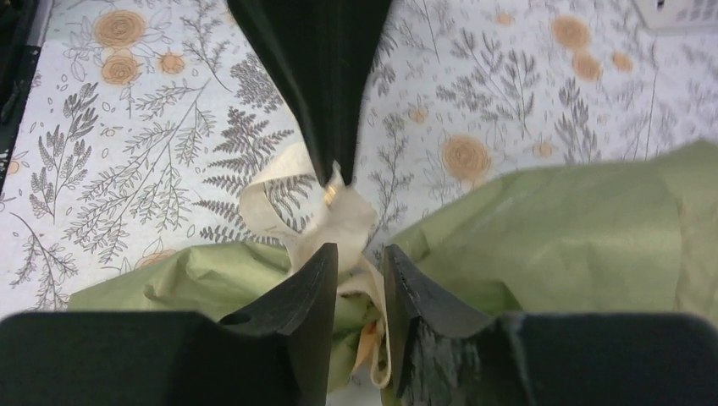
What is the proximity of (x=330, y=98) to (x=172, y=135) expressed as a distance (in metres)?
0.217

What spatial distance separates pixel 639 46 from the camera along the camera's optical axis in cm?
35.2

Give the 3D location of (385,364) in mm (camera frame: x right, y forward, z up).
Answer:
(12, 188, -81)

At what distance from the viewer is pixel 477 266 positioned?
176mm

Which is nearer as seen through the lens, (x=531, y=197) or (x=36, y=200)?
(x=531, y=197)

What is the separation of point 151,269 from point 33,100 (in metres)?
0.198

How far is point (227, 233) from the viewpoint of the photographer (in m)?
0.256

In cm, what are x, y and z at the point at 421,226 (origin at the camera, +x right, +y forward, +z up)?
(3.7, 22.9, -1.2)

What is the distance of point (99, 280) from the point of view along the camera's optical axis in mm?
238

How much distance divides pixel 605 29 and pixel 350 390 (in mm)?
401

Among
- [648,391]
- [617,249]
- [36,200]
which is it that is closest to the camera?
[648,391]

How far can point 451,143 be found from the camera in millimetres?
297

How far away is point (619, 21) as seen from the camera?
360 mm

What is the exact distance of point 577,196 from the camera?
0.178 meters

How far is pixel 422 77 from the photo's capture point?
12.39 inches

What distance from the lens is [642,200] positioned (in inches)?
6.35

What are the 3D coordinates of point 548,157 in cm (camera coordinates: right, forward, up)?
(15.4, 30.2, 4.1)

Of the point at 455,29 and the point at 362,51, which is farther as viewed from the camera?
the point at 455,29

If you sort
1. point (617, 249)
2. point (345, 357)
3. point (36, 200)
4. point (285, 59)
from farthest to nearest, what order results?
point (36, 200) → point (345, 357) → point (617, 249) → point (285, 59)

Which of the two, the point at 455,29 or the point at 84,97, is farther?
the point at 455,29

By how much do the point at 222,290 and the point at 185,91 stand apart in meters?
0.179

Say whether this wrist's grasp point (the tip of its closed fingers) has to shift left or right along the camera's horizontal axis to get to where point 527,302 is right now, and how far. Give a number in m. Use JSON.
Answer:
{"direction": "right", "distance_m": 0.077}

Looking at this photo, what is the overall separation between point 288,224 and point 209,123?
10.2cm

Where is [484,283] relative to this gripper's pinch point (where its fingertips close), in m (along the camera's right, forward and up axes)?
(0.058, 0.023, -0.018)

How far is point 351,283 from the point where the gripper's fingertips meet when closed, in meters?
0.037

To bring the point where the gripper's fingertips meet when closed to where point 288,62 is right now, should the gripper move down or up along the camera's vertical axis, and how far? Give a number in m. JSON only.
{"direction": "up", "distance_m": 0.056}

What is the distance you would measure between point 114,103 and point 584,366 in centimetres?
33.7
